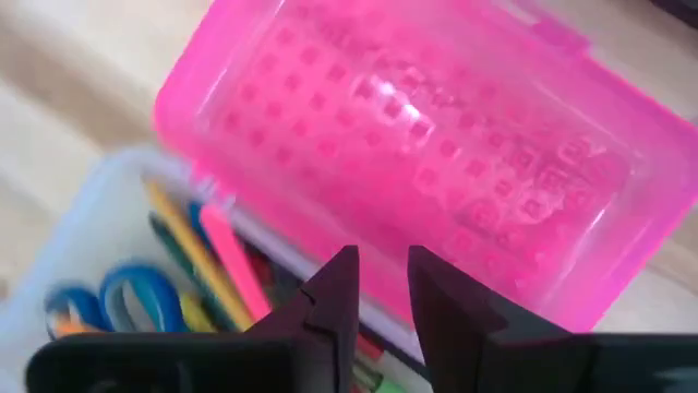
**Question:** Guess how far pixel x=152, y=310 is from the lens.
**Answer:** 6.5 inches

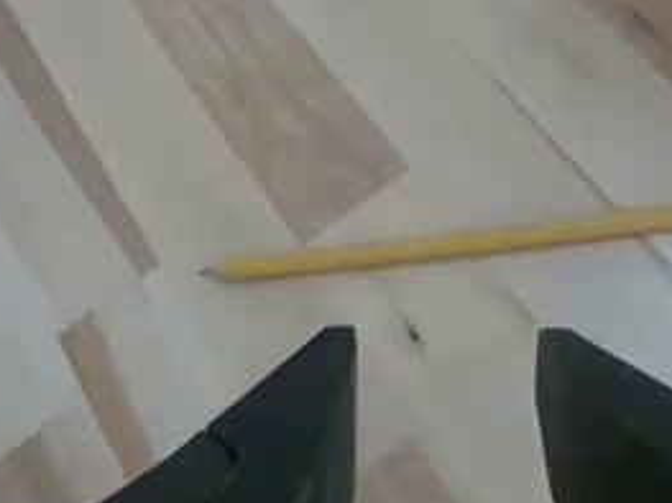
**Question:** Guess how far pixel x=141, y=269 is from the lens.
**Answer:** 11.7 inches

